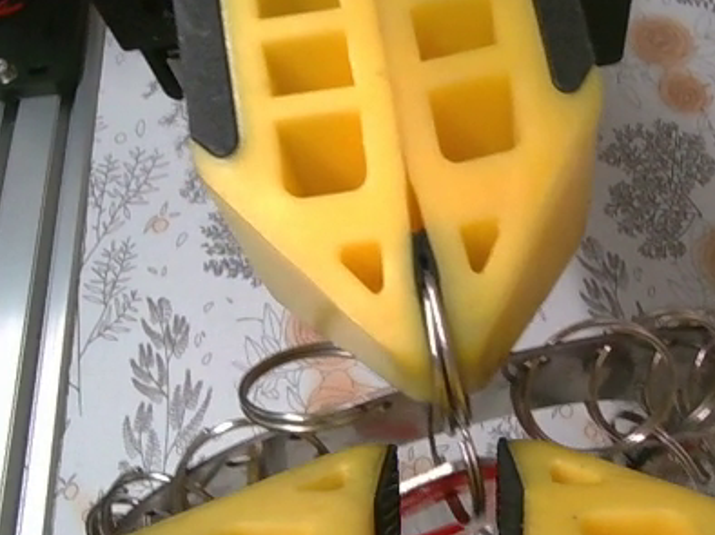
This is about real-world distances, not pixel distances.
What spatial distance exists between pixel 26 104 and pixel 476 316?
39.0 cm

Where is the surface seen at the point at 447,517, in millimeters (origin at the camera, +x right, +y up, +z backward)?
(35, -95, -276)

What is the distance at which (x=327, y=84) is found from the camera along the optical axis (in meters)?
0.093

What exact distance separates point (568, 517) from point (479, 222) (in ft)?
0.108

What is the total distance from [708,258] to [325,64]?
28.8 centimetres

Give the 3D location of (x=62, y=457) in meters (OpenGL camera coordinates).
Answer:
(-0.119, -0.077, -0.309)

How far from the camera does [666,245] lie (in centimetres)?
32.6

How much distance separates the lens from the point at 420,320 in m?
0.081

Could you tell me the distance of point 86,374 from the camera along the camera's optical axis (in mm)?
325

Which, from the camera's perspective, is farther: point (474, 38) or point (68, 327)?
point (68, 327)

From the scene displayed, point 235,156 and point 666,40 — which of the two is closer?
point 235,156

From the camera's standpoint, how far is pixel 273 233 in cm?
8.5

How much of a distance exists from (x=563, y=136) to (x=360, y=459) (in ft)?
0.148

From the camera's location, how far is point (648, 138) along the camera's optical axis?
1.166ft

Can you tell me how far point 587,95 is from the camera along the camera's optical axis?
0.269ft

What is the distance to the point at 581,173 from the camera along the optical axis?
0.085 m
